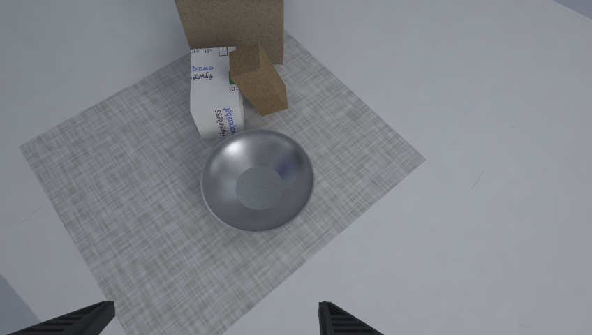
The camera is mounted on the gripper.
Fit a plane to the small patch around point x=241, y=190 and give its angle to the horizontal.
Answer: 0 degrees.
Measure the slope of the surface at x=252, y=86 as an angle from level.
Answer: 90 degrees.
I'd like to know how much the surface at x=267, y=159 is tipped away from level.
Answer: 31 degrees.
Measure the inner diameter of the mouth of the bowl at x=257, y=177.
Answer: 129 millimetres.
